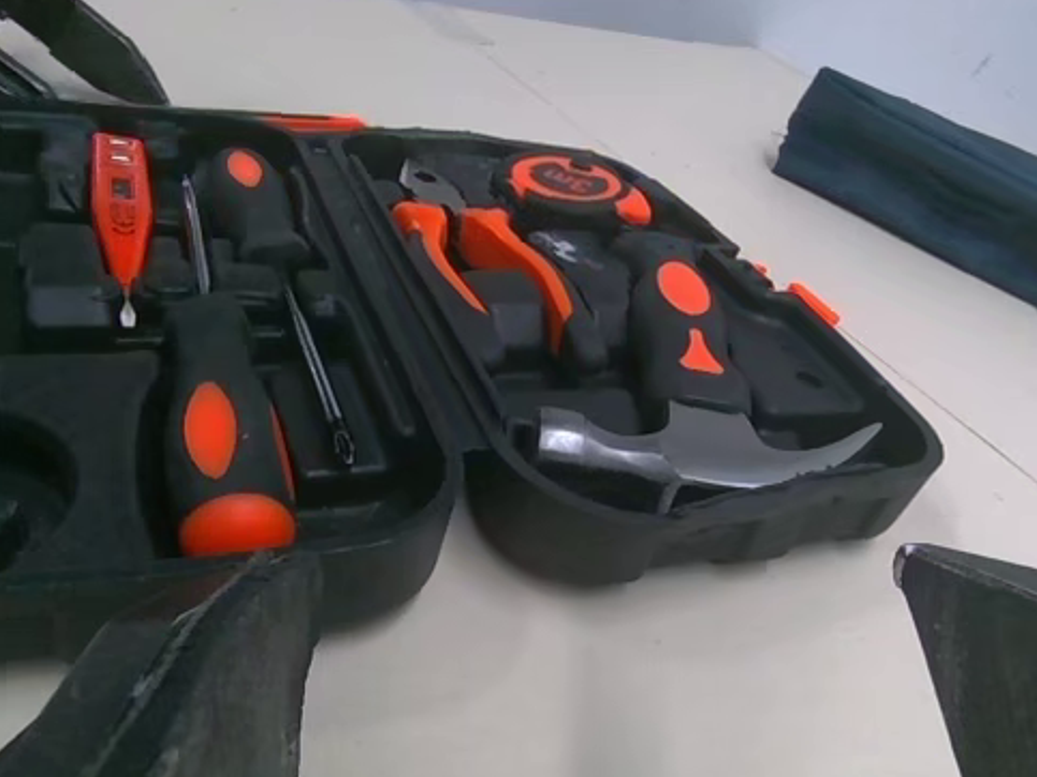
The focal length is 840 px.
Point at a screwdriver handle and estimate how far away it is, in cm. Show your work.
Location: (228, 477)
Opposite edges: (167, 431), (275, 417)
Apparent span = sqrt((275 - 167)**2 + (431 - 417)**2) = 109 px
True span ~ 2.3 cm
Depth = focal length * true span / apparent span = 840 * 2.3 / 109 = 17.7 cm
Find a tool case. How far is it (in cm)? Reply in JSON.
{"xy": [20, 408], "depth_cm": 18.0}
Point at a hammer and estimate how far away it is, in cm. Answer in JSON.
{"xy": [711, 445], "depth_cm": 22.3}
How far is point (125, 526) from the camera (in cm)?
16.1
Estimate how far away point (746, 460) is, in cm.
22.1
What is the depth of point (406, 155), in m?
0.356
